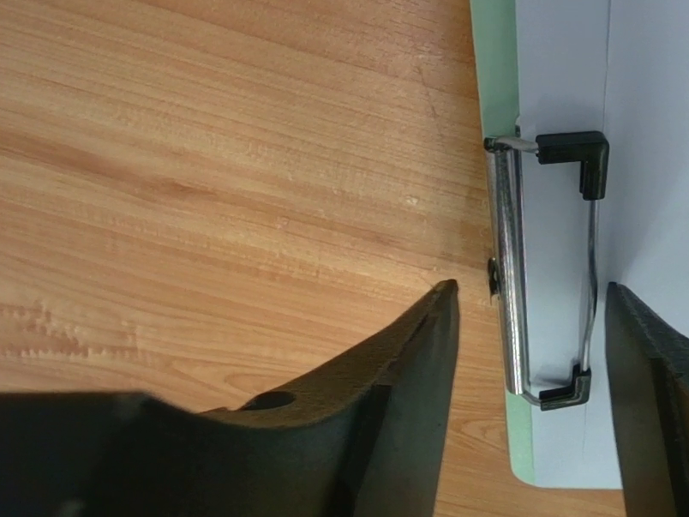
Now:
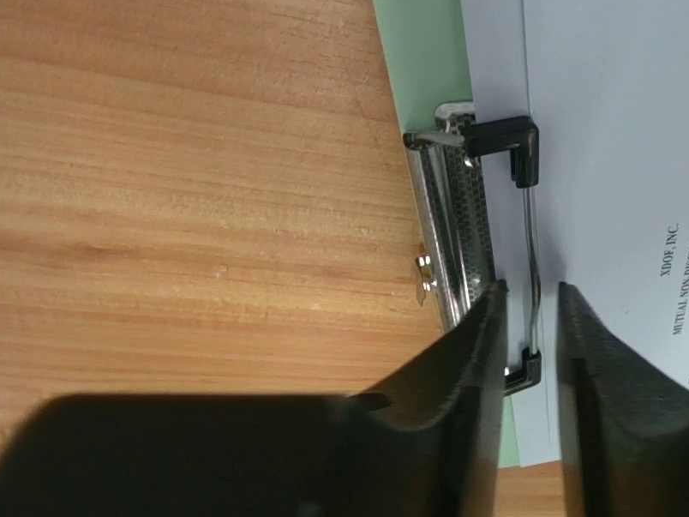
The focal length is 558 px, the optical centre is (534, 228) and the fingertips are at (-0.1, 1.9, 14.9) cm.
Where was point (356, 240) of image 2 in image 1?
[406, 209]
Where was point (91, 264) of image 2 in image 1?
[174, 200]
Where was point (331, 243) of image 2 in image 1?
[382, 208]
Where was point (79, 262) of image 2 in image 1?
[165, 197]
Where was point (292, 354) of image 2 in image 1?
[336, 317]
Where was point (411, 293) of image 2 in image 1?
[453, 272]
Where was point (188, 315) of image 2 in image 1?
[249, 263]
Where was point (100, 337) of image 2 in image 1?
[174, 272]
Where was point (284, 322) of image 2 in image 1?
[333, 284]
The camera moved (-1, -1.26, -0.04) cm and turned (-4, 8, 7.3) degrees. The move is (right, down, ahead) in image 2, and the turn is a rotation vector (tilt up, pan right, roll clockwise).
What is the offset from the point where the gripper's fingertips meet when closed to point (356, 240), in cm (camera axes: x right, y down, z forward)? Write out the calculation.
In image 1: (406, 209)
Lens distortion: small
Without the rotation = (406, 209) rotated by (4, -8, -7.3) degrees = (316, 191)
Parallax in y = 191 − 240 = -49 px
Pixels from centre = 191 − 228 = -37 px
Depth = (focal length × move down − pixels from centre × move ahead) / parallax = (558 × (-1.26) − (-37) × (-0.04)) / (-49) = (-703.08 − 1.48) / (-49) = -704.56 / (-49) = 14.4 cm
Right of the camera = (x − centre x) × depth / focal length = (356 − 534) × 14.4 / 558 = -4.6 cm
Down from the camera = (y − centre y) × depth / focal length = (240 − 228) × 14.4 / 558 = 0.3 cm
Offset = (right, down, depth) − fingertips = (-4.6, 0.3, 14.4) − (-0.1, 1.9, 14.9) = (-4.5, -1.6, -0.5) cm
Between the fingers? maybe
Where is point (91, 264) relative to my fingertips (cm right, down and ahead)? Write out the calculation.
In image 1: (174, 200)
Lens distortion: small
Without the rotation = (174, 200) rotated by (4, -8, -7.3) degrees = (47, 212)
Parallax in y = 212 − 264 = -52 px
Pixels from centre = 212 − 228 = -16 px
Depth = (focal length × move down − pixels from centre × move ahead) / parallax = (558 × (-1.26) − (-16) × (-0.04)) / (-52) = (-703.08 − 0.64) / (-52) = -703.72 / (-52) = 13.5 cm
Right of the camera ≈ -10.9 cm
Down from the camera ≈ 0.9 cm
Offset = (right, down, depth) − fingertips = (-10.9, 0.9, 13.5) − (-0.1, 1.9, 14.9) = (-10.8, -1.0, -1.4) cm
Between the fingers? no
